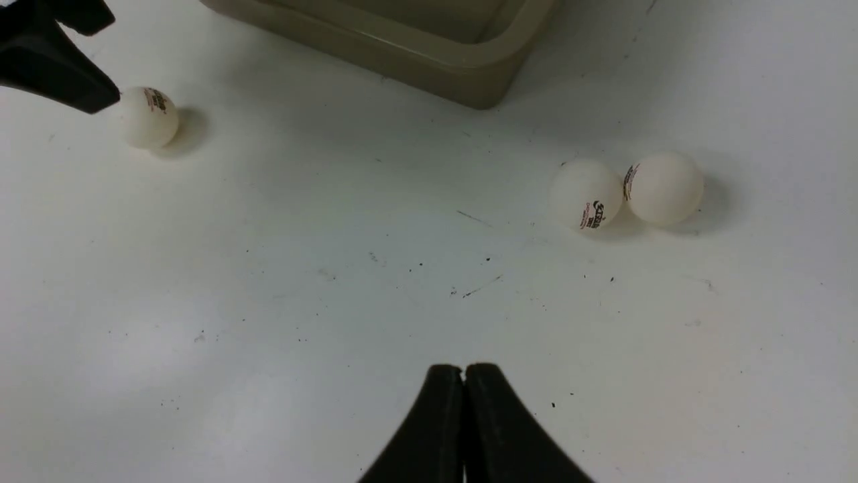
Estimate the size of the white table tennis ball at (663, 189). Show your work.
True span: about 3.9 cm
Endpoints: (663, 152), (663, 225)
Span in the image = 225 - 152 = 73 px
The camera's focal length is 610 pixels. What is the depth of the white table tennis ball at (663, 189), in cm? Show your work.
Depth = focal length * true span / span in the image = 610 * 3.9 / 73 = 32.6 cm
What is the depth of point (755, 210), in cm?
34.2
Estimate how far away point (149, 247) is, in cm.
38.9
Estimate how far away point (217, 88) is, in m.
0.429
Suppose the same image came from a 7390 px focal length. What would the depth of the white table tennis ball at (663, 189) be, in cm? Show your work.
Depth = focal length * true span / span in the image = 7390 * 3.9 / 73 = 394.8 cm
